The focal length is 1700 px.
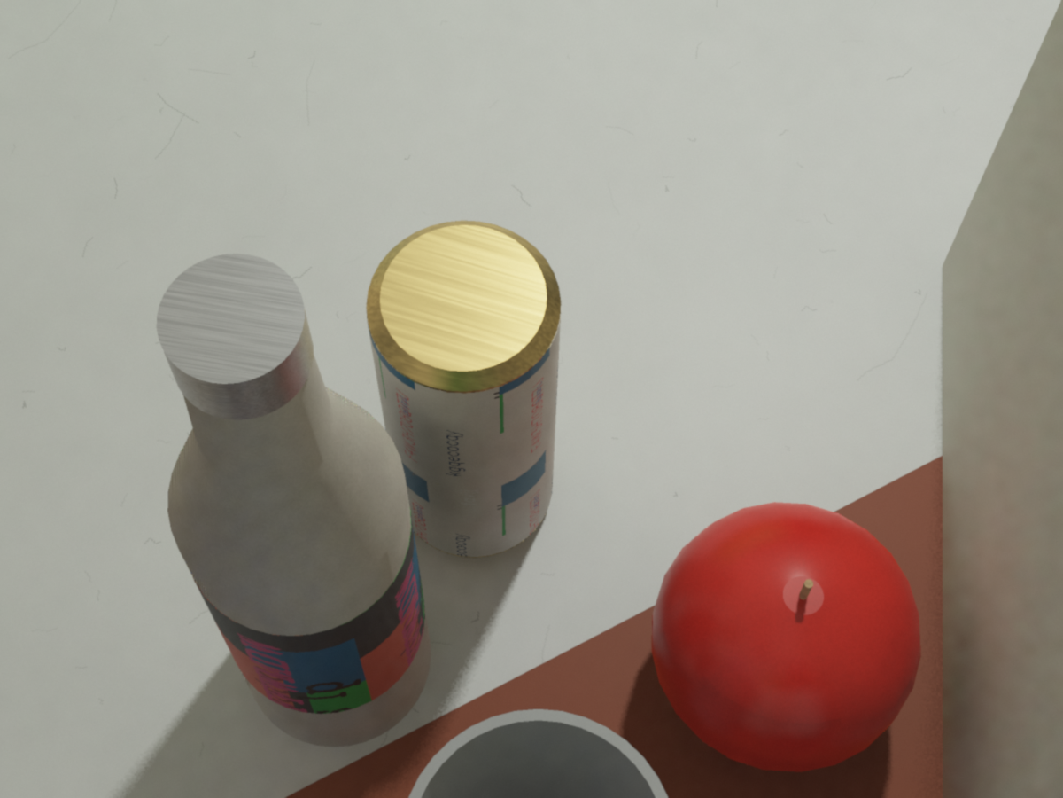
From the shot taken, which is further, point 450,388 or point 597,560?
point 597,560

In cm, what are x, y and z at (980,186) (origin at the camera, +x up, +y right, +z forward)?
(7.1, 15.0, 56.6)

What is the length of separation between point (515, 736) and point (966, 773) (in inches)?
5.67

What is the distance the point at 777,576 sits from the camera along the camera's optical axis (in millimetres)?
486

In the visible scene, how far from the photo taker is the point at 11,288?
61.1 cm

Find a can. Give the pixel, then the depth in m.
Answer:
(469, 381), 0.449 m

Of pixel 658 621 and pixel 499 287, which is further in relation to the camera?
pixel 658 621

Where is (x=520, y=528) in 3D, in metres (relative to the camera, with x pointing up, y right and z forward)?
(-0.042, -0.004, 0.553)

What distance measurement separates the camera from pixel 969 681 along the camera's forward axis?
1.681 feet

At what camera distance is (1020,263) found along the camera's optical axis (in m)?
0.500

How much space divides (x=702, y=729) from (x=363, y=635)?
0.111 metres

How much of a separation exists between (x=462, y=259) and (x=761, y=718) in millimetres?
155

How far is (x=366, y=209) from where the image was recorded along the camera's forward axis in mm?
626

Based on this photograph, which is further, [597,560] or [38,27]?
[38,27]

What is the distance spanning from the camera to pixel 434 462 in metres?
0.496

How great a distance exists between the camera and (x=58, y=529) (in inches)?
22.46

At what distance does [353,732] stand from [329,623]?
10.5 cm

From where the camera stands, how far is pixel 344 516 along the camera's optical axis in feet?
1.321
